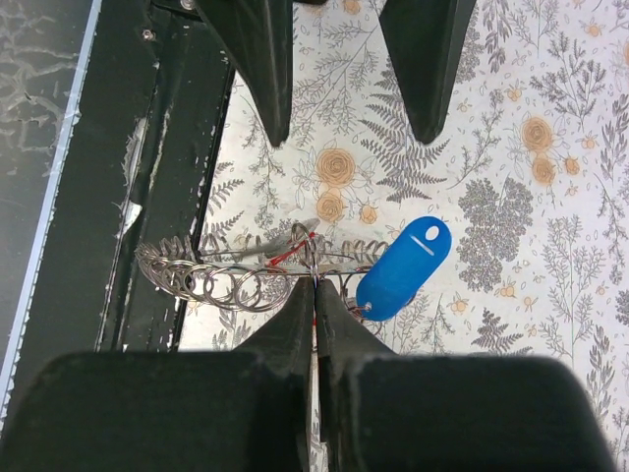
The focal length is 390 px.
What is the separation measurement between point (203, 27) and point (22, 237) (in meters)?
0.252

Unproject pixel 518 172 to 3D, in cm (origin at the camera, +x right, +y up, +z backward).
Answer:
(22.1, 7.5, -42.2)

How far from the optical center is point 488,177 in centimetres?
41.5

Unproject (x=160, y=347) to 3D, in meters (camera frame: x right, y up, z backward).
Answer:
(-0.140, -0.096, -0.342)

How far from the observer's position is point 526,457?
0.029 m

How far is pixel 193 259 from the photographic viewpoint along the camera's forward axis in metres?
0.350

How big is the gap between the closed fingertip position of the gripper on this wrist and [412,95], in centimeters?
9.0

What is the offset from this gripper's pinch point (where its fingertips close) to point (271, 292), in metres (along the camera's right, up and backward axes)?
(-0.042, -0.030, -0.211)

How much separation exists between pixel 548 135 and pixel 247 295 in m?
0.378

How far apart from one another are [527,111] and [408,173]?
0.165 m

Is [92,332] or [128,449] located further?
[92,332]

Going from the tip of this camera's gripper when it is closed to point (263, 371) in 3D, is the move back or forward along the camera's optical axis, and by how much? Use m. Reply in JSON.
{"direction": "back", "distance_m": 0.109}

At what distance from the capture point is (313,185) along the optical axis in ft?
1.241

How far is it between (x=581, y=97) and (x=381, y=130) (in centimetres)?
25.3

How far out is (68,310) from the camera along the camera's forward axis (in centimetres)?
32.8

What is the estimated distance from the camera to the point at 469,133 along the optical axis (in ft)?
1.359

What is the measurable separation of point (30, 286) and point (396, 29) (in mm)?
346

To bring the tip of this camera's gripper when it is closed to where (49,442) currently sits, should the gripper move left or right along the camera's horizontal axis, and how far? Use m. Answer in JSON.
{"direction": "left", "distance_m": 0.020}

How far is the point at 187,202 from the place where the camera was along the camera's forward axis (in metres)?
0.355

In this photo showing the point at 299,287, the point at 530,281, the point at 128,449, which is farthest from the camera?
the point at 530,281

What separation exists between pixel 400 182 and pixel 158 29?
0.275m

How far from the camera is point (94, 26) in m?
0.348

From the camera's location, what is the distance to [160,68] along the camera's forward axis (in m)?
0.356

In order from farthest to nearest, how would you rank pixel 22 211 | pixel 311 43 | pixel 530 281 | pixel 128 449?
pixel 530 281
pixel 311 43
pixel 22 211
pixel 128 449

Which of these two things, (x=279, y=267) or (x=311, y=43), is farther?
(x=311, y=43)

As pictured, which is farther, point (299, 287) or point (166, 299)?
point (166, 299)

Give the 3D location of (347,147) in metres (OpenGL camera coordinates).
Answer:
(0.030, 0.094, -0.388)
